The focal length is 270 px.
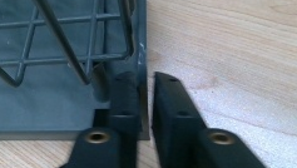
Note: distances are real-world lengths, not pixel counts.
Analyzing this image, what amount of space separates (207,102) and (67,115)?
0.229 ft

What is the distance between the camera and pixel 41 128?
0.122 metres

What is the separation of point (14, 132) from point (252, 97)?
0.118 metres

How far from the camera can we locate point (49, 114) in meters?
0.128

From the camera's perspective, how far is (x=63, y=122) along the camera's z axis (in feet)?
0.405

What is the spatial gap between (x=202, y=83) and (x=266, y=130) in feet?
0.122

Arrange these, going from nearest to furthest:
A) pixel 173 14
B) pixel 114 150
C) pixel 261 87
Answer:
pixel 114 150 → pixel 261 87 → pixel 173 14

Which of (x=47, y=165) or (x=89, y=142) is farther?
(x=47, y=165)

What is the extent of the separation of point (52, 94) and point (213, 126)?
82 mm

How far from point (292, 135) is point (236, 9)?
0.078 meters

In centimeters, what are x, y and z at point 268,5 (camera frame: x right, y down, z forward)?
(7.0, -4.6, 16.9)

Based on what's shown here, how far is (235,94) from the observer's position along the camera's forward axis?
0.142 meters

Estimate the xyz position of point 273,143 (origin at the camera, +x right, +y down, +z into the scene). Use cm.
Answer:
(5.7, 2.7, 13.0)

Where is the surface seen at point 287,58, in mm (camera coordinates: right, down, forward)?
(73, -14, 151)

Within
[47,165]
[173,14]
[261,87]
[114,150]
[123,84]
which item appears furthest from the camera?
[173,14]

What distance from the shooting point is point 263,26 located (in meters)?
0.161

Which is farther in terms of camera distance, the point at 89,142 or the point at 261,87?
the point at 261,87

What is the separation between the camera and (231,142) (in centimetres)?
7.4

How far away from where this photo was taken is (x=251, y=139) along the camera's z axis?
0.430ft

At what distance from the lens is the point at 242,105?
0.139m

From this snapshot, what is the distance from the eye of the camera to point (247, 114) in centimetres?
13.7

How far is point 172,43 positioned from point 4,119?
99mm

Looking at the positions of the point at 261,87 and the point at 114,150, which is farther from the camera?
the point at 261,87
